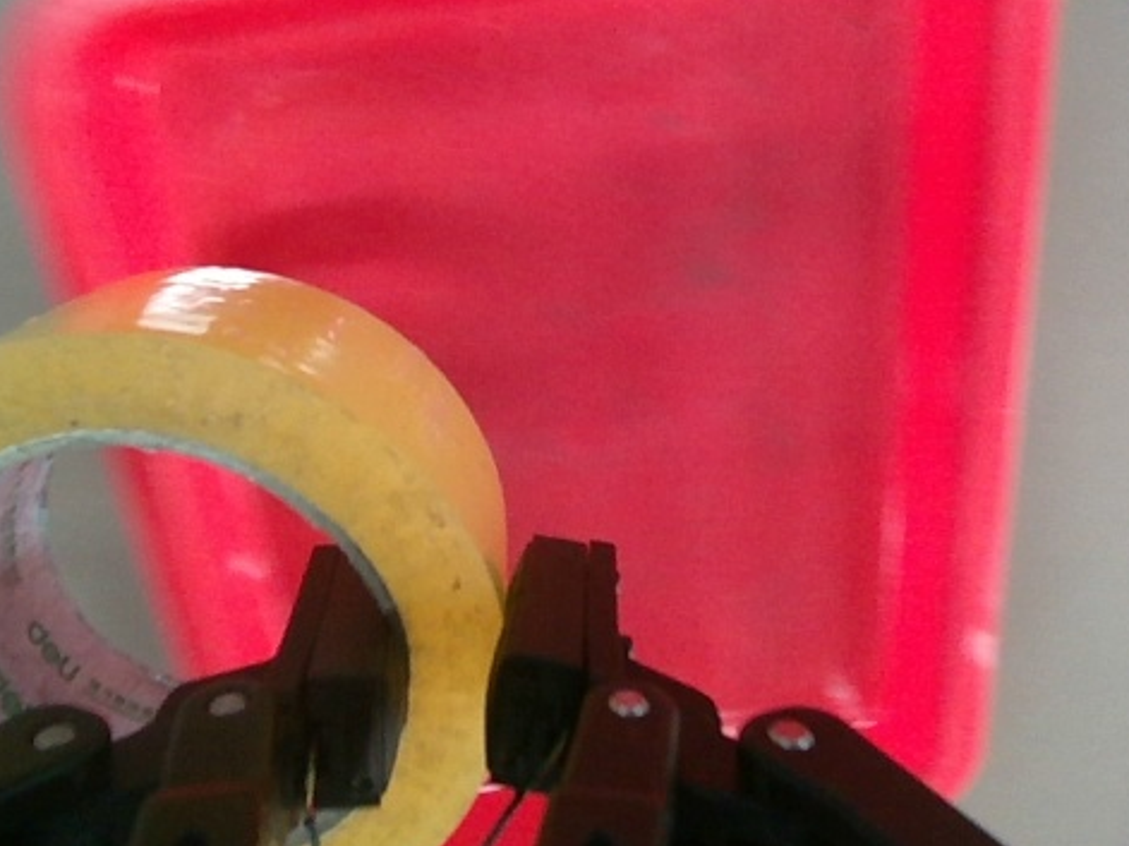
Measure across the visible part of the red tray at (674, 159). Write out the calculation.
True span ≈ 27.5 cm
Opposite edges: (43, 252), (1025, 330)
Span in pixels = √((1025 − 43)² + (330 − 252)²) = 985 px
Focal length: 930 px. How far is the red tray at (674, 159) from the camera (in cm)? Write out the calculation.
Distance from the camera = focal length × true span ÷ span in pixels = 930 × 27.5 ÷ 985 = 26.0 cm
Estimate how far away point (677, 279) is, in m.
0.283
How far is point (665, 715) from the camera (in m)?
0.100
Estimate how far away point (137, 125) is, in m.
0.251
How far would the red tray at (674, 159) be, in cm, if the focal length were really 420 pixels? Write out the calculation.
Distance from the camera = focal length × true span ÷ span in pixels = 420 × 27.5 ÷ 985 = 11.7 cm
